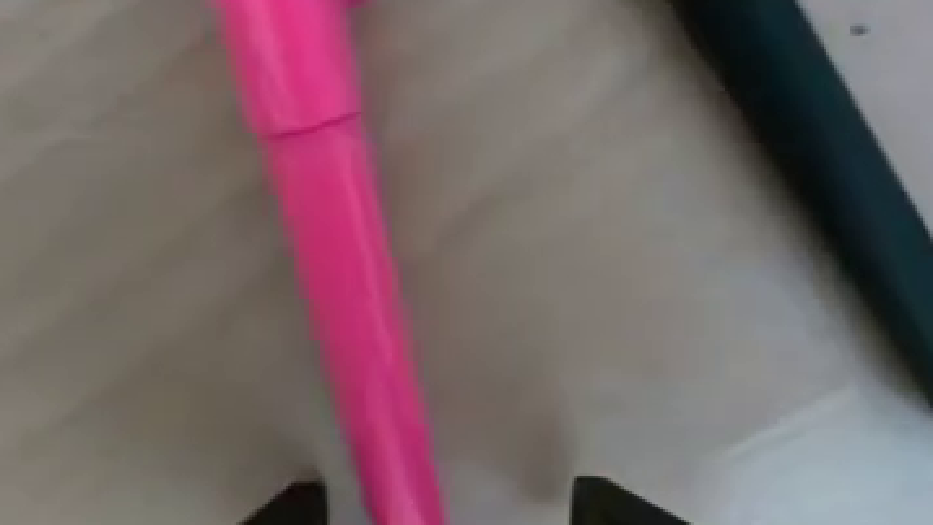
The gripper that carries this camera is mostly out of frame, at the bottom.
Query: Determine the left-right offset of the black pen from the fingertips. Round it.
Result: With respect to the gripper tips, the lateral displacement of the black pen is 4cm right.
